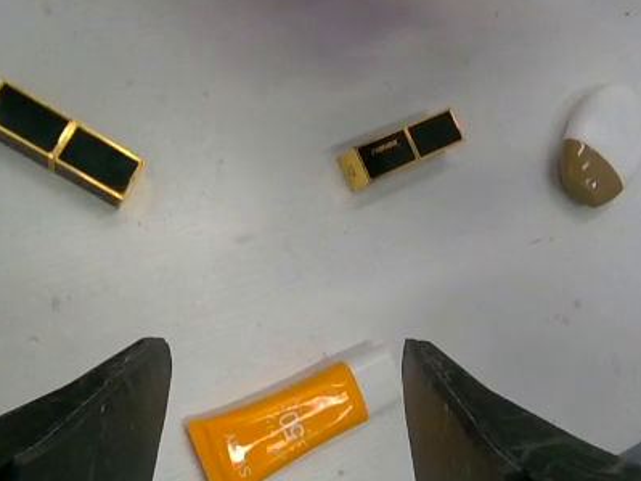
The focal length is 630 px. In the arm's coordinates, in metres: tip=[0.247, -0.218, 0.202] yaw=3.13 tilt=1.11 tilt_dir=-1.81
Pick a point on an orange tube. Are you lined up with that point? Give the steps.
Orange tube: pixel (248, 443)
Where the gripper would land if lowered straight down: (145, 374)
Error right in the image ≈ 0.049 m
Error up in the image ≈ -0.034 m
Image right, in the arm's axes = (cos(yaw), sin(yaw)) = (cos(3.13), sin(3.13)) = (-1.000, 0.012)
Image up, in the arm's axes = (-sin(yaw), cos(yaw)) = (-0.012, -1.000)
Move = error right × image right + error up × image up = 0.049 × (-1.000, 0.012) + (-0.034) × (-0.012, -1.000) = (-0.049, 0.035) m
Target = tip + move = (0.247, -0.218) + (-0.049, 0.035) = (0.198, -0.183) m
Length of the move = √((-0.049)² + 0.035²) = 0.060 m
Lined up (within 0.02 m)? 0.060 ≥ 0.02, so no
